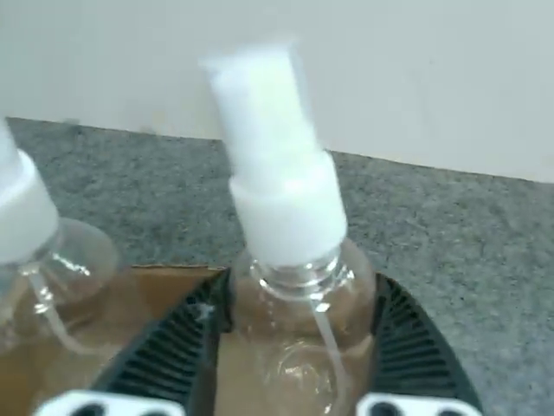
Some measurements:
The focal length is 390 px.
What distance separates the pale wall located at (434, 78) from the camera in inches? No need to be exact. Format: JSON
Answer:
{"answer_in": 9}
What distance separates the point at (208, 182) from the camera in inches? No need to be exact. Format: JSON
Answer:
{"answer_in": 11}
Of the point at (200, 200) and the point at (414, 269), which lies nearer to the camera? Format: JSON
Answer:
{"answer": "point at (414, 269)"}
How far back from the lens is the point at (537, 328) in inches? No need to be exact. Format: JSON
Answer:
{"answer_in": 8}
